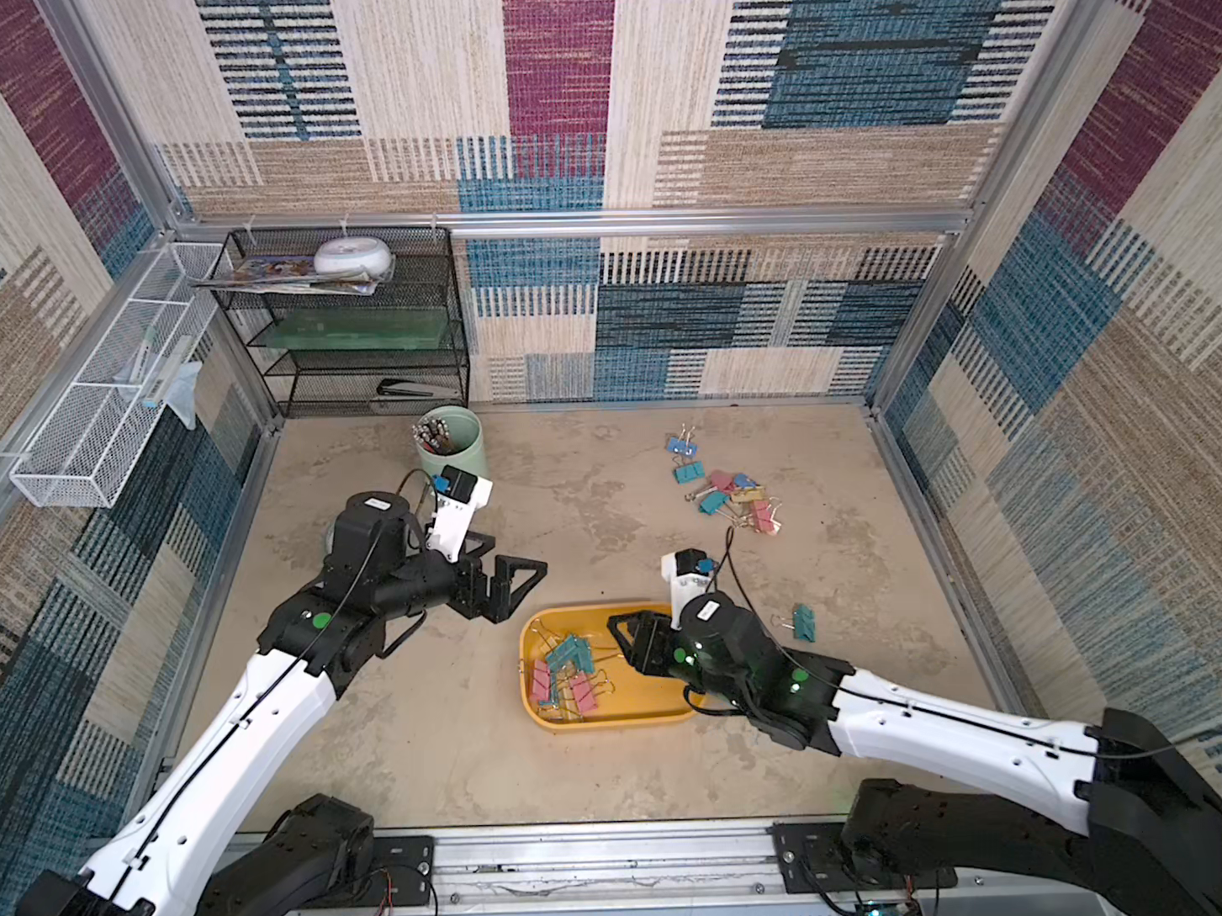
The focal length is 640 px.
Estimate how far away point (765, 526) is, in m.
1.030
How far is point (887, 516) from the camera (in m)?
1.077
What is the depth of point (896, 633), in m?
0.935
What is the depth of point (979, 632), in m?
0.987
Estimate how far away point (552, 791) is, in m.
0.807
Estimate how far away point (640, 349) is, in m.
1.182
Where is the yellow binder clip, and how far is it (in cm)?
(569, 710), 84.7 cm
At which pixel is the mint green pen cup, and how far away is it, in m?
(466, 452), 0.963 m
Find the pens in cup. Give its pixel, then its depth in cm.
(432, 433), 95.4 cm
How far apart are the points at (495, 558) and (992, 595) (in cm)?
80.9
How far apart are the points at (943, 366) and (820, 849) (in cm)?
78.0
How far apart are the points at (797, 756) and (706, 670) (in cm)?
31.2
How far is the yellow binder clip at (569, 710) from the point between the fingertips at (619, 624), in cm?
14.4
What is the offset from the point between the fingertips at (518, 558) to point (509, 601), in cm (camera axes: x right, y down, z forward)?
-0.6, 3.5, -7.3
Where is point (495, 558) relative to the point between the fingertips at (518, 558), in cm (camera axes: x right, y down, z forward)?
-1.8, -1.3, -9.3
